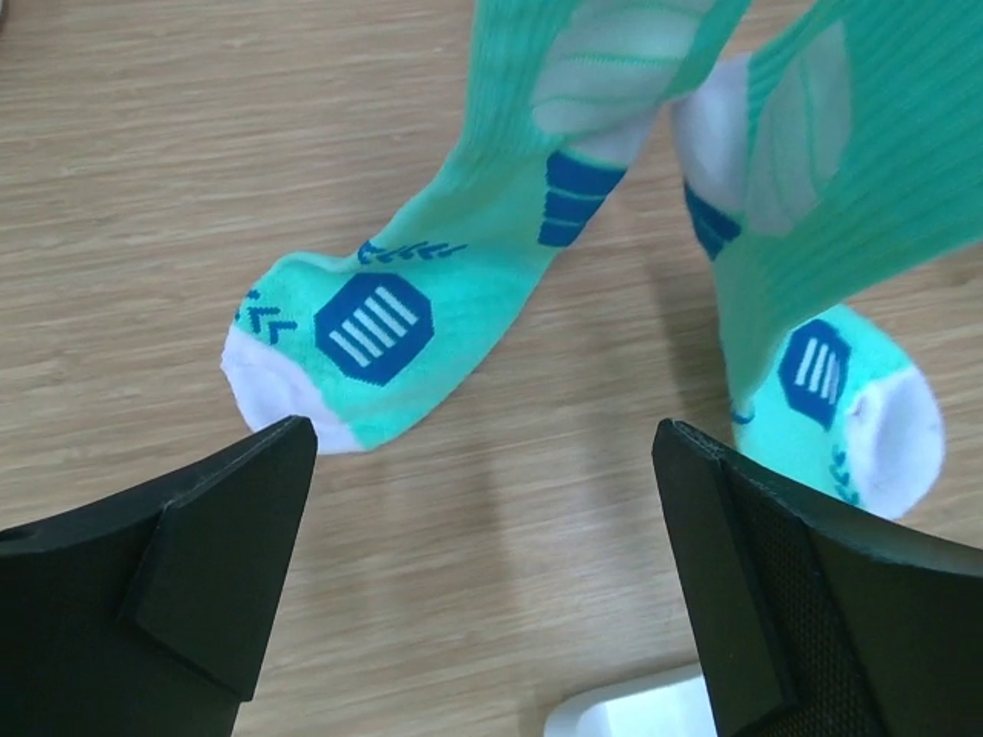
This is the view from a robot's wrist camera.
**Measure the sideways offset of the teal sock at (354, 344) from the jaws. Measure in inches. Round it.**
Left 2 inches

**The teal sock at (354, 344): how far in front of the fingers, along the direction the hand points (inches)? Round it.**
Approx. 3 inches

